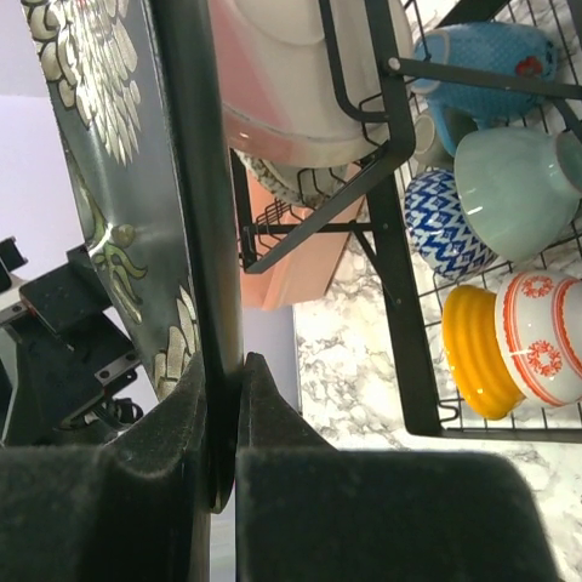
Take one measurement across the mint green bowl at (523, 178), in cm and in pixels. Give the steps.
Real span ≈ 10.5 cm
Edges: (523, 127), (523, 260)
Span in pixels = 260 − 127 = 133 px
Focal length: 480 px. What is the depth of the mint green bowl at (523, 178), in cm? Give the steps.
Distance from the camera = focal length × real span ÷ span in pixels = 480 × 10.5 ÷ 133 = 37.9 cm
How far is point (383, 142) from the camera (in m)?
0.282
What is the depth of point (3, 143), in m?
0.887
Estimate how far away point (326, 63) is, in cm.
28.0
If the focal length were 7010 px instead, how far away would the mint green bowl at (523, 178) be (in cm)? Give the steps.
Distance from the camera = focal length × real span ÷ span in pixels = 7010 × 10.5 ÷ 133 = 553.4 cm
